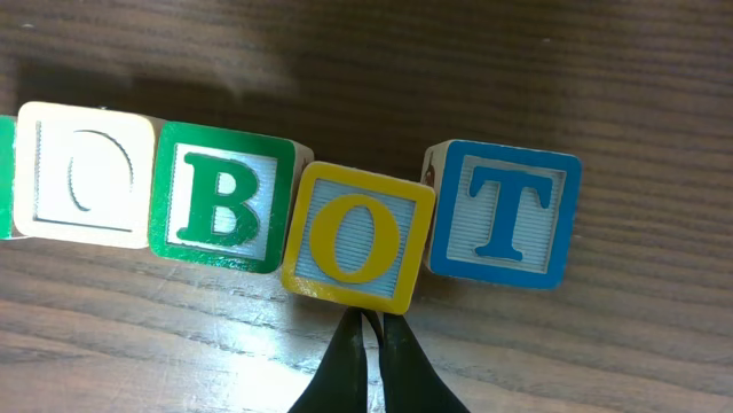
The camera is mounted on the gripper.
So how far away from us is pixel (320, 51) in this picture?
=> Around 4.2 in.
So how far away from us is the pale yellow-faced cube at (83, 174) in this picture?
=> Around 3.2 in.
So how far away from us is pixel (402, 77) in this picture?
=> Around 4.2 in.
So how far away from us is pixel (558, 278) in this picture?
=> Around 3.2 in.
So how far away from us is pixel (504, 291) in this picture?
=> Around 4.5 in.
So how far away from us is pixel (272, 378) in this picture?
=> Around 4.6 in.
